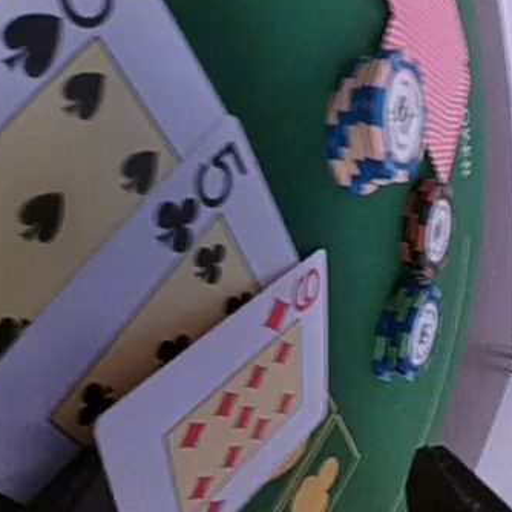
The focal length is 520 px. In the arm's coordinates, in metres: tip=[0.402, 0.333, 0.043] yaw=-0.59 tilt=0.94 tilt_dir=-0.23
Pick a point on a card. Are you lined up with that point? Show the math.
Card: at (196, 439)
Going straight down, the gripper lands at: (172, 437)
Gap right in the picture ≈ 0.008 m
Gap up in the picture ≈ -0.004 m
Picture right, in the arm's axes = (cos(yaw), sin(yaw)) = (cos(-0.59), sin(-0.59)) = (0.831, -0.556)
Picture up, in the arm's axes = (-sin(yaw), cos(yaw)) = (0.556, 0.831)
Move = gap right · picture right + gap up · picture up = 0.008 · (0.831, -0.556) + (-0.004) · (0.556, 0.831) = (0.004, -0.008) m
Target = tip + move = (0.402, 0.333) + (0.004, -0.008) = (0.406, 0.325) m
Length of the move = √(0.004² + (-0.008)²) = 0.009 m
Lined up (within 0.02 m)? 0.009 < 0.02, so yes
